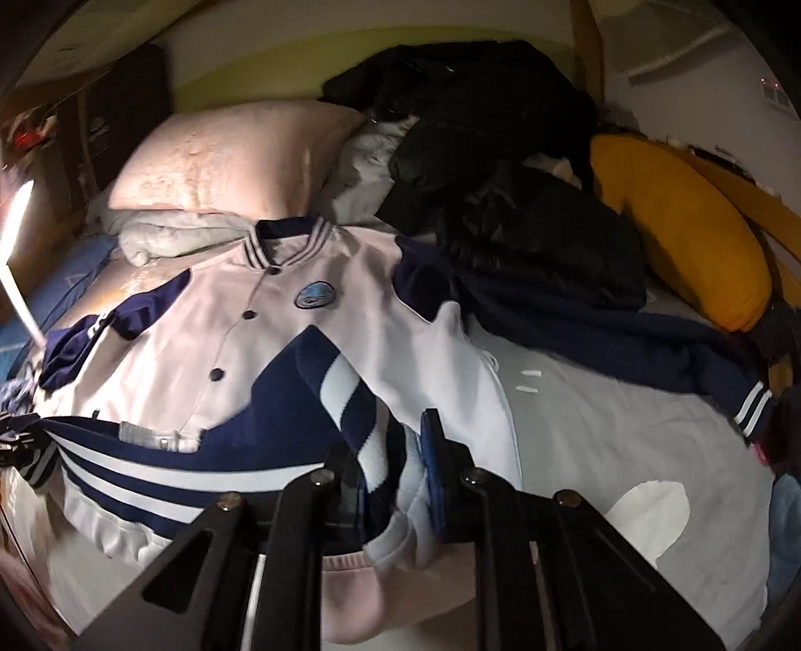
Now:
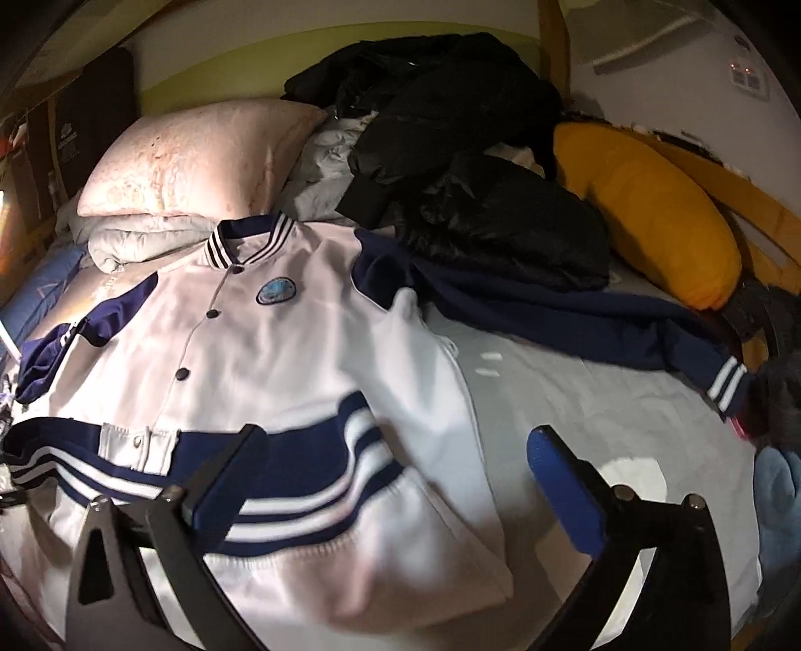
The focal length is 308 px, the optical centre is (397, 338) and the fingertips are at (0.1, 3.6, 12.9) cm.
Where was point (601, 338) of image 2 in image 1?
[636, 359]
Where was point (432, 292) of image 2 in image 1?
[474, 304]
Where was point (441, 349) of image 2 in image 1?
[484, 364]
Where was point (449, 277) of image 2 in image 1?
[491, 289]
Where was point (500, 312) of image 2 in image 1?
[540, 328]
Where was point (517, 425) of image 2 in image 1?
[554, 443]
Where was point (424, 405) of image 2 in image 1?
[466, 421]
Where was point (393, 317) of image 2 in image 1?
[437, 329]
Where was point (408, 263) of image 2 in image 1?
[452, 274]
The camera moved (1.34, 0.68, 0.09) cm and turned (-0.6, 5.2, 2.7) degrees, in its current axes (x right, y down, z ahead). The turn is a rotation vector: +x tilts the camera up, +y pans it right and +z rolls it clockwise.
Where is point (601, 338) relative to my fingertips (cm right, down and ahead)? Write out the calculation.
Match in image 1: (636, 359)
Lens distortion: too large to triangulate
Estimated depth: about 26.1 cm
Right of the camera: about 20.5 cm
Down from the camera: about 0.0 cm
Offset = (right, down, depth) - fingertips = (20.5, 0.0, 26.1) - (0.1, 3.6, 12.9) = (20.4, -3.6, 13.2) cm
Between the fingers? no
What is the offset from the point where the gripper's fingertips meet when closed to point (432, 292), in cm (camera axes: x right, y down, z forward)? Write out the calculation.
Match in image 1: (474, 304)
Lens distortion: too large to triangulate
Estimated depth: about 29.8 cm
Right of the camera = (x - centre x) * depth / focal length = (432 - 397) * 29.8 / 308 = 3.4 cm
Down from the camera = (y - centre y) * depth / focal length = (292 - 338) * 29.8 / 308 = -4.5 cm
Offset = (right, down, depth) - fingertips = (3.4, -4.5, 29.8) - (0.1, 3.6, 12.9) = (3.3, -8.1, 16.9) cm
Between the fingers? no
